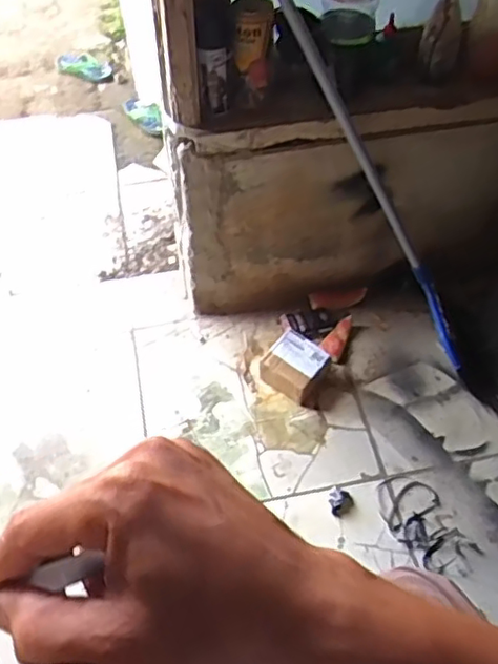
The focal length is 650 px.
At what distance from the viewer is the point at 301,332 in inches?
48.64

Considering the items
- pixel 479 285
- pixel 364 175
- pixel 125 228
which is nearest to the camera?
pixel 364 175

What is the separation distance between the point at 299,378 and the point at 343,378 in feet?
0.377

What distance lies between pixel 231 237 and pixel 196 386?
0.954 ft

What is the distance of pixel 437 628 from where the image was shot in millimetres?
266

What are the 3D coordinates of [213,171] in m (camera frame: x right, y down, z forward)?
(-0.058, -0.264, 1.045)

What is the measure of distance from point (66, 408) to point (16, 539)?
101.5cm

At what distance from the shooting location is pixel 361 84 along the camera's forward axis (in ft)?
3.359

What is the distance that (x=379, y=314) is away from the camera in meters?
1.325

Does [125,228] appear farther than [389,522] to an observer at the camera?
Yes

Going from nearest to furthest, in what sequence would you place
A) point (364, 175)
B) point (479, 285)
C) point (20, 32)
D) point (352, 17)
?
point (352, 17)
point (364, 175)
point (479, 285)
point (20, 32)

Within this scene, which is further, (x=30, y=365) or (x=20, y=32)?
(x=20, y=32)

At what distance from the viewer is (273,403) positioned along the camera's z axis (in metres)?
1.218

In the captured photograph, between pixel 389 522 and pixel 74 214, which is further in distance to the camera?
pixel 74 214

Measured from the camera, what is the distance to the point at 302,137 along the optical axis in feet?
3.381

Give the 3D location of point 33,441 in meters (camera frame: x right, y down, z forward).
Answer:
(-0.393, 0.198, 1.185)

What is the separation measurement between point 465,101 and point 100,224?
34.25 inches

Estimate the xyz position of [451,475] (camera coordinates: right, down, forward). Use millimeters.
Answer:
(346, 244, 1138)

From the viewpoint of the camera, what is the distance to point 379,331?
1.301 m

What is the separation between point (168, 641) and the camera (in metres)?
0.237

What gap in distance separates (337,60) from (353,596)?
34.22 inches

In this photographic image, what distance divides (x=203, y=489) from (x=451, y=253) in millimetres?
1124

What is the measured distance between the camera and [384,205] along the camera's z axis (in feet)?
3.657
